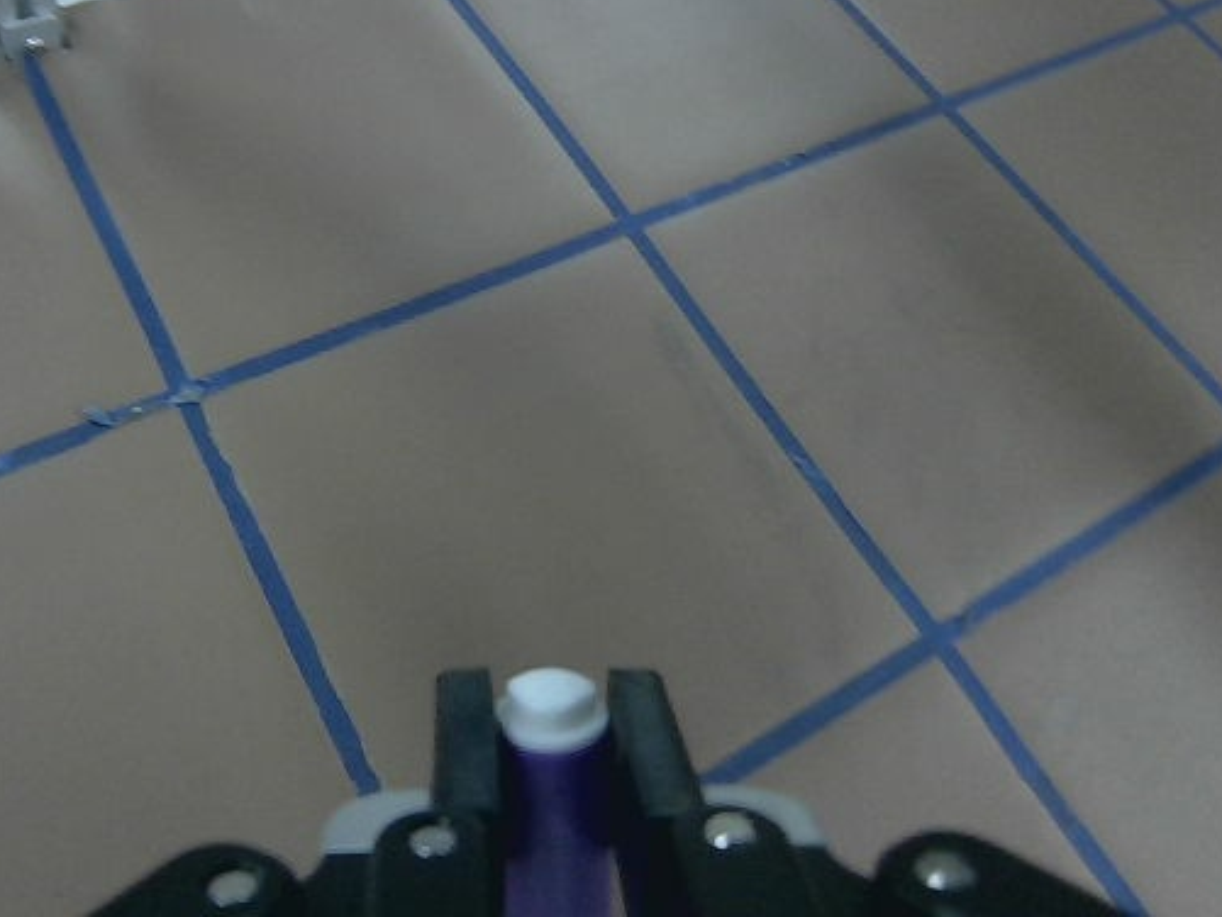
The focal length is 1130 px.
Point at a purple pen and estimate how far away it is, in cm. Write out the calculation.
Pixel: (554, 708)
Edges: (512, 793), (605, 791)
Apparent size = sqrt((605 - 512)^2 + (793 - 791)^2) = 93 px
Real size ≈ 1.1 cm
Distance = focal length * real size / apparent size = 1130 * 1.1 / 93 = 13.4 cm
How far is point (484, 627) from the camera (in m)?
0.455
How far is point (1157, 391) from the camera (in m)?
0.580
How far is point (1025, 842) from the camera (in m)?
0.443
